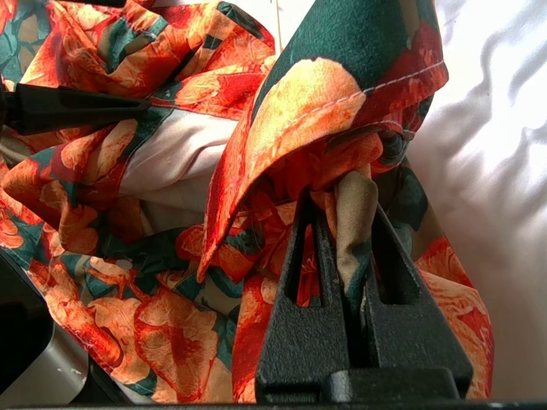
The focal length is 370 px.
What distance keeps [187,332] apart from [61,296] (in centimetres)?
14.5

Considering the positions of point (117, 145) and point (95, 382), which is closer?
point (117, 145)

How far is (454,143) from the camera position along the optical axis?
9.17 inches

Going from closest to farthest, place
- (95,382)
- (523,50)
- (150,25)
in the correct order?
(523,50) → (150,25) → (95,382)

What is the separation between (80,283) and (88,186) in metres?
0.118

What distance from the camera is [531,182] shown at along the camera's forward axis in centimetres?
21.5

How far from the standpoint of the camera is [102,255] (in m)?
0.293

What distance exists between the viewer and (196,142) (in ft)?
0.760

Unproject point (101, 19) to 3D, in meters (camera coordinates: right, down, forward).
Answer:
(-0.114, -0.124, 0.254)

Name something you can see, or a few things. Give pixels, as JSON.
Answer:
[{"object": "shirt", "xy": [306, 108]}]

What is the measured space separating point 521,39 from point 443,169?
9.4 centimetres

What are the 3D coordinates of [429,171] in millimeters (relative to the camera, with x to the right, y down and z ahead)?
(107, -23, 240)

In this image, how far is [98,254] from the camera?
290mm

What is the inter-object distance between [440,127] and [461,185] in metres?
0.042

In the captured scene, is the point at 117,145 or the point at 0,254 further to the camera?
the point at 0,254

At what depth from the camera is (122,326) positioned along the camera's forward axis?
312mm

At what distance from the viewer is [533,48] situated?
212 mm

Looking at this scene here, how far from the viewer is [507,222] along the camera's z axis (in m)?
0.220
